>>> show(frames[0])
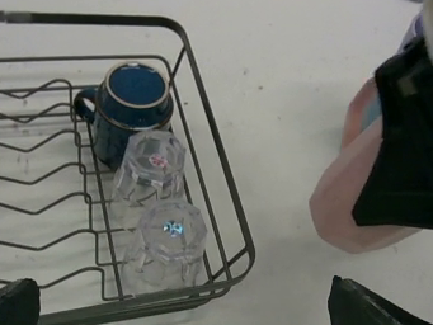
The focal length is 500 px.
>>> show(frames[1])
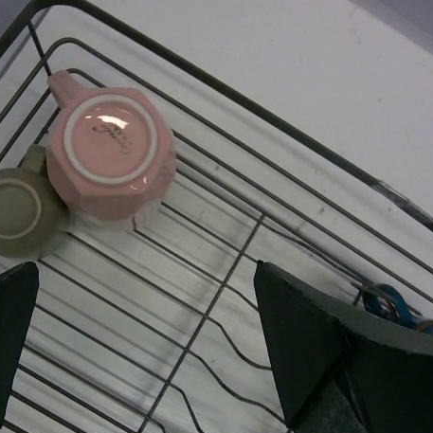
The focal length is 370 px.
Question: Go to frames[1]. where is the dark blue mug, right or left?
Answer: Right

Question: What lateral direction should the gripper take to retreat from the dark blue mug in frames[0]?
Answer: Right

